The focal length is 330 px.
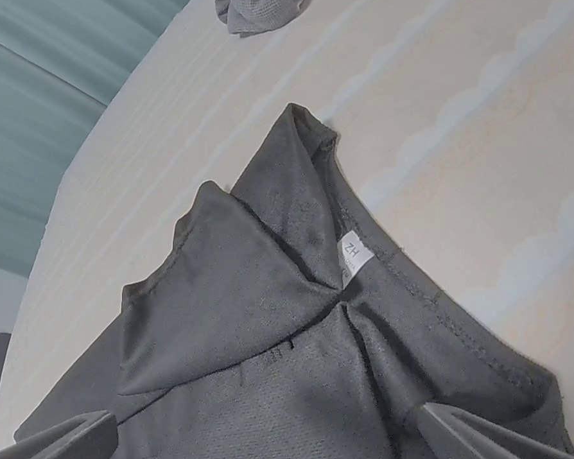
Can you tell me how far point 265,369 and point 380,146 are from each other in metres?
0.13

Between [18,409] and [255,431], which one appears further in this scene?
[18,409]

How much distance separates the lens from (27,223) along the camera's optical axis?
1852 millimetres

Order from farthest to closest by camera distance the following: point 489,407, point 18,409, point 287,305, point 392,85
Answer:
point 18,409
point 392,85
point 287,305
point 489,407

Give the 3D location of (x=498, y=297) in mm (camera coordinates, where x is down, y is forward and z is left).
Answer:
(23, 106, -75)

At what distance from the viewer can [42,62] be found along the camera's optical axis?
4.118 feet

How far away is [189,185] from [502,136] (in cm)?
25.2

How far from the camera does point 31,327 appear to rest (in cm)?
66.3

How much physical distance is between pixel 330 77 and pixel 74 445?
247 mm

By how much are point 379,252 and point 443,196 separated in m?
0.04

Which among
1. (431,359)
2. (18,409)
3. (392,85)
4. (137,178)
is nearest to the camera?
(431,359)

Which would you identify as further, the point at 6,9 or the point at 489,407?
the point at 6,9

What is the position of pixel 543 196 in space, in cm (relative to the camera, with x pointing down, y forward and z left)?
(-1.4, 10.8, -9.6)

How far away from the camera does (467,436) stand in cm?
6.4

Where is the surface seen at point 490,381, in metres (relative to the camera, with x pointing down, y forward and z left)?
(0.047, 0.091, -0.065)

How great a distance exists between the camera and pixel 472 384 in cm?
9.5

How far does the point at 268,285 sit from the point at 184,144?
0.26 metres

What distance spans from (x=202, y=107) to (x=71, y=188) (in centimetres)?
90.7

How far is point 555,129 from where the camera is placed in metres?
0.11

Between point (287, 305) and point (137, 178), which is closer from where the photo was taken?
point (287, 305)

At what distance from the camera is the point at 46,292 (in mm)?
647

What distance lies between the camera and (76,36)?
1.23 m

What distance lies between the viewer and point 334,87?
22.1 centimetres
